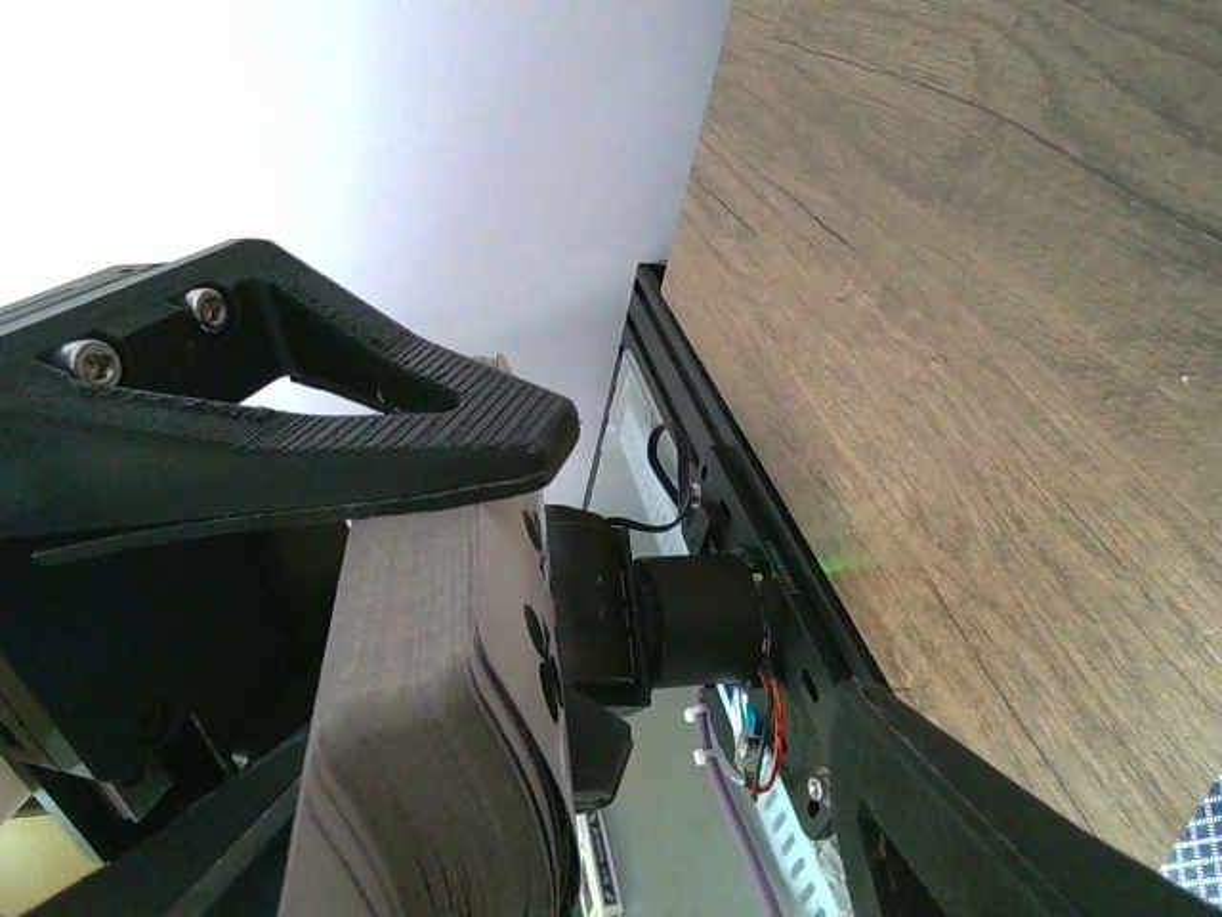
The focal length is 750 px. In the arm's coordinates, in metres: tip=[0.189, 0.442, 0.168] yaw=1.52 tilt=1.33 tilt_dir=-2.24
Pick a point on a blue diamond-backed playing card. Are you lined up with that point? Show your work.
Blue diamond-backed playing card: pixel (1194, 864)
Spot straight below the gripper: right of the picture
Offset right in the picture ≈ -0.037 m
Offset up in the picture ≈ -0.042 m
Picture right, in the arm's axes = (cos(yaw), sin(yaw)) = (cos(1.52), sin(1.52)) = (0.051, 0.999)
Picture up, in the arm's axes = (-sin(yaw), cos(yaw)) = (-0.999, 0.051)
Move = offset right · picture right + offset up · picture up = -0.037 · (0.051, 0.999) + (-0.042) · (-0.999, 0.051) = (0.040, -0.039) m
New position = tip + move = (0.189, 0.442) + (0.040, -0.039) = (0.229, 0.403) m
Distance to move = √(0.040² + (-0.039)²) = 0.056 m
Lined up (within 0.02 m)? 0.056 ≥ 0.02, so no
